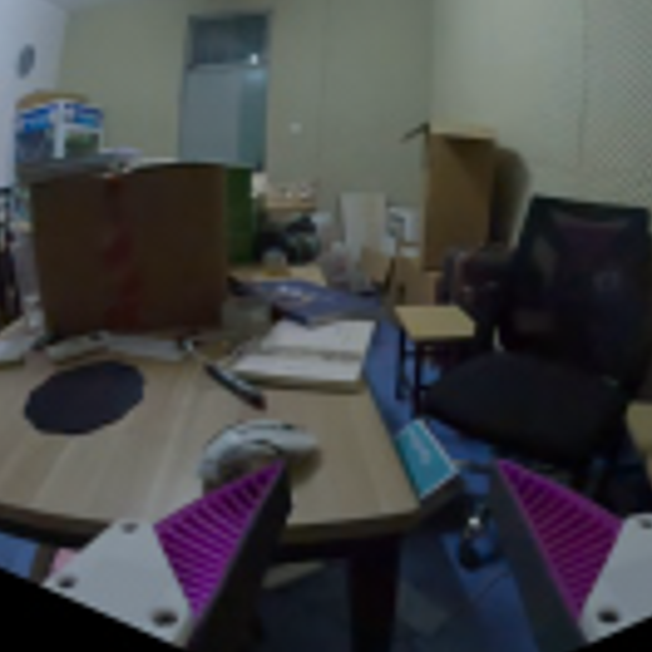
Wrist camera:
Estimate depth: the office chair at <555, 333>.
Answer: It's about 124 cm away.
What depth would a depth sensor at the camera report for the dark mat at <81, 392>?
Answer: I'd say 56 cm.
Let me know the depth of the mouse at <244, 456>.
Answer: The camera is 39 cm from the mouse at <244, 456>.
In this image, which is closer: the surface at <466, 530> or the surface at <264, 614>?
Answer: The surface at <264, 614> is nearer the lens.
